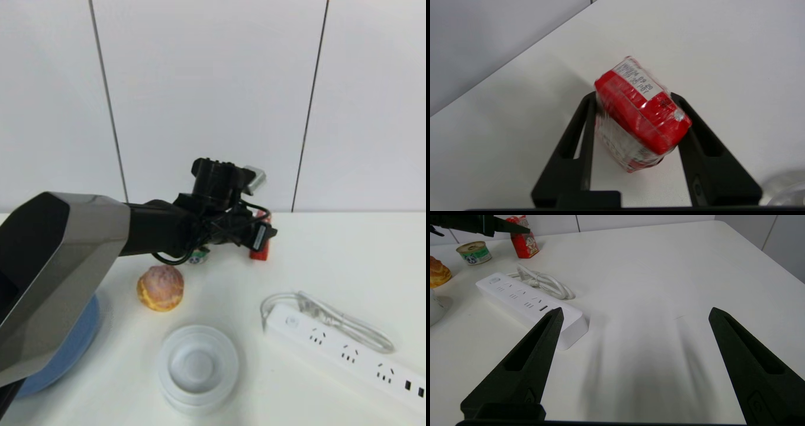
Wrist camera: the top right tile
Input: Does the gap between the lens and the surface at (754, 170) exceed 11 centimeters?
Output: Yep
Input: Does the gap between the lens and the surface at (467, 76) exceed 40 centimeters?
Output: Nope
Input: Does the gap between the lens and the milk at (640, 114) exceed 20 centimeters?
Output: Nope
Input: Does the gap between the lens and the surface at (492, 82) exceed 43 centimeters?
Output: Nope
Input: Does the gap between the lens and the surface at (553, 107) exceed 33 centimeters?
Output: Nope
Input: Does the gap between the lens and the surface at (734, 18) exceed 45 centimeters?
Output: Nope
